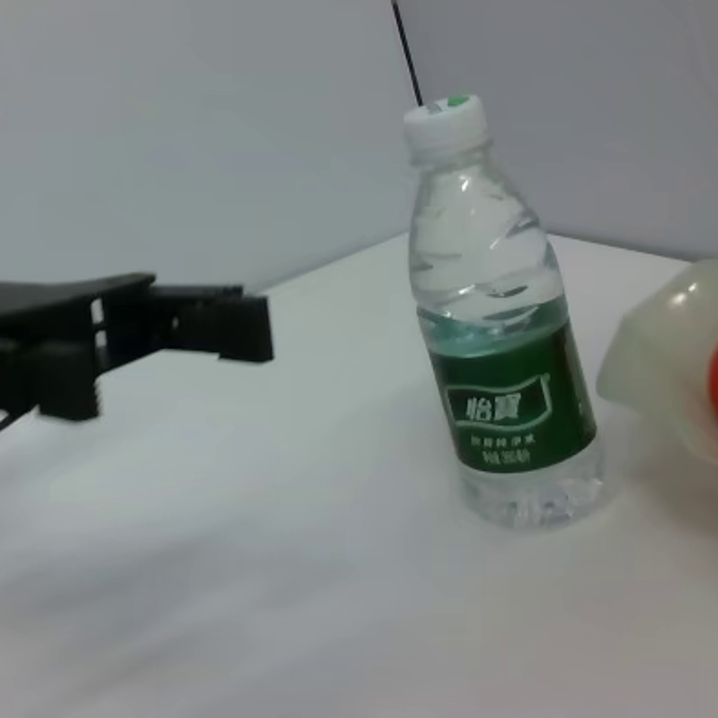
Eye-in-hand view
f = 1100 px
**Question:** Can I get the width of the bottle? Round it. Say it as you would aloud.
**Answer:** Six centimetres

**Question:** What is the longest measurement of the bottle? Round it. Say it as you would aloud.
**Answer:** Eighteen centimetres

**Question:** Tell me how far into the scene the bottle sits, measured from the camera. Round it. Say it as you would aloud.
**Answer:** Forty-three centimetres

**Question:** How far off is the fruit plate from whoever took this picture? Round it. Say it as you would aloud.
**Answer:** Forty-eight centimetres

